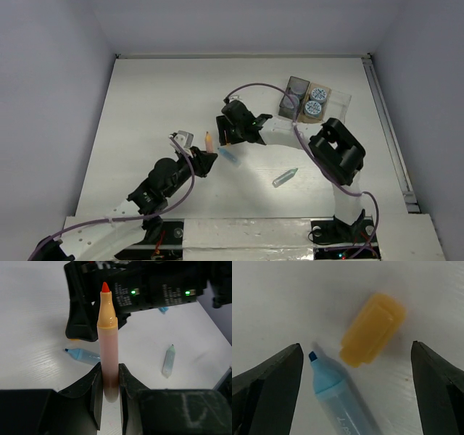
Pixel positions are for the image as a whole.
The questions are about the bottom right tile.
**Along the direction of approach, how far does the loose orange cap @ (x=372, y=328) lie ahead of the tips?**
~1.7 centimeters

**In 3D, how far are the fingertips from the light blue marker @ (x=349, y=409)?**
~5.6 centimeters

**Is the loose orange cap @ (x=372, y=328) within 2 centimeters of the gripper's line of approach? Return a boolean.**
true

